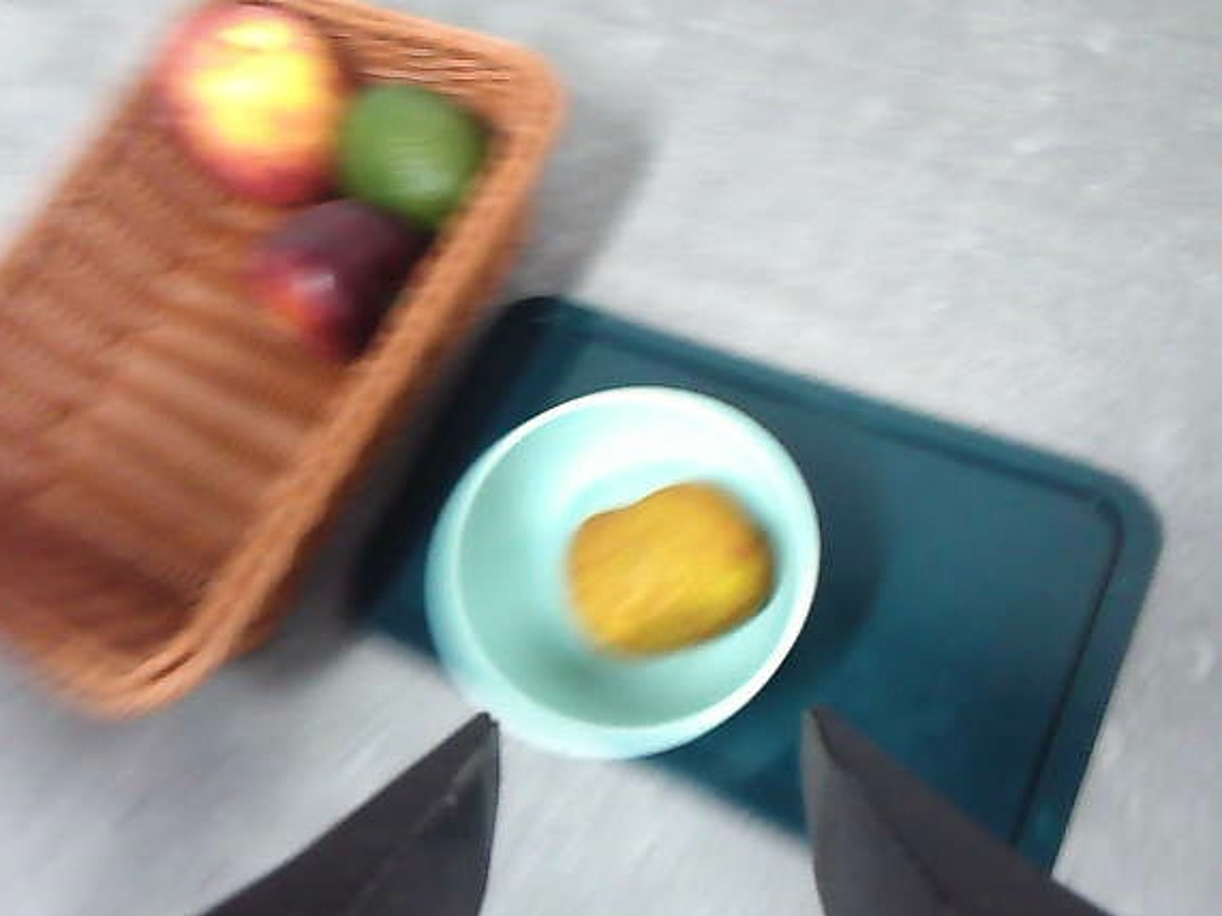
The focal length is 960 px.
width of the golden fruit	2.3 inches.
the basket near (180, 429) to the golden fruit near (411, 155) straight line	6.1 inches.
